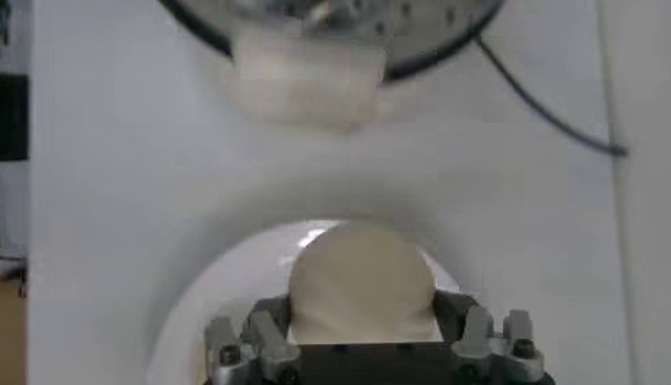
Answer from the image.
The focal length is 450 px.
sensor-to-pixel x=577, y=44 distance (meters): 0.503
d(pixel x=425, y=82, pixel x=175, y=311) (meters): 0.335
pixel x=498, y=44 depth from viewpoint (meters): 0.493
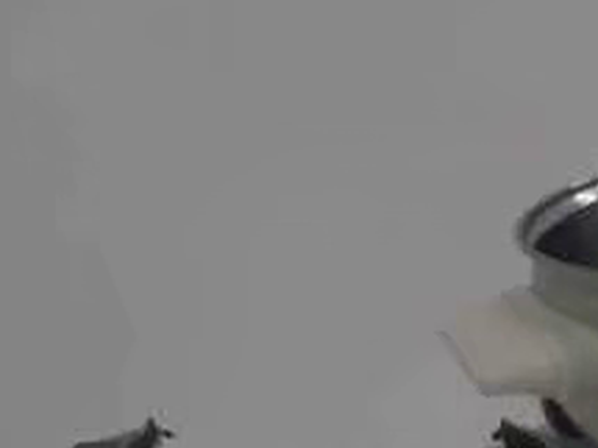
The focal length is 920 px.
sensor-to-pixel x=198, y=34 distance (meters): 0.600
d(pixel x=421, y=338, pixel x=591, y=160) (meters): 0.174
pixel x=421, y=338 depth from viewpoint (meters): 0.660
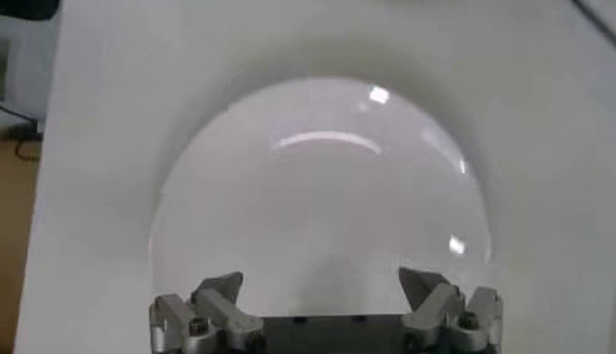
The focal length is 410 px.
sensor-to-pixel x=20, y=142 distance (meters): 0.926
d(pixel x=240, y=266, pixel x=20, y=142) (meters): 0.811
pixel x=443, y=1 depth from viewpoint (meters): 0.427
